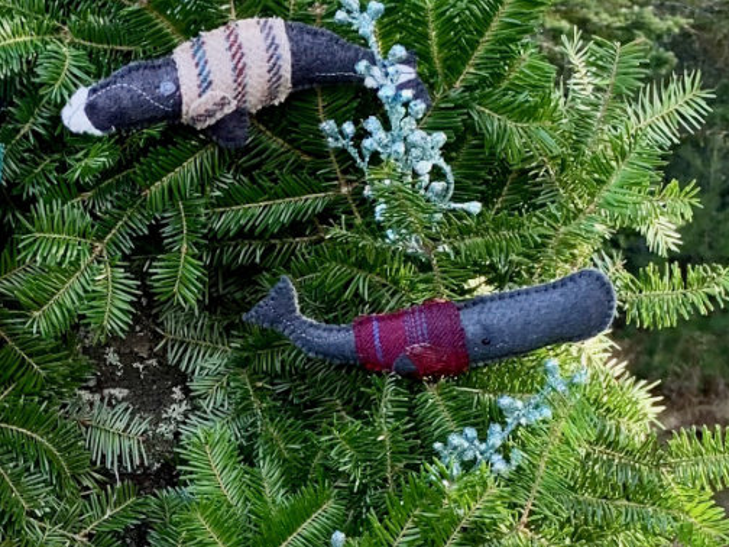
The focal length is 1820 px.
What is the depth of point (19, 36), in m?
0.87
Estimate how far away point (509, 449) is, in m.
0.92
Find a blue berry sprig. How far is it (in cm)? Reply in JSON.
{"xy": [394, 128], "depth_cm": 89.0}
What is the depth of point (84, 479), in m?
0.97
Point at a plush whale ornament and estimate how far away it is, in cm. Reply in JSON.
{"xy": [227, 80], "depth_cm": 87.1}
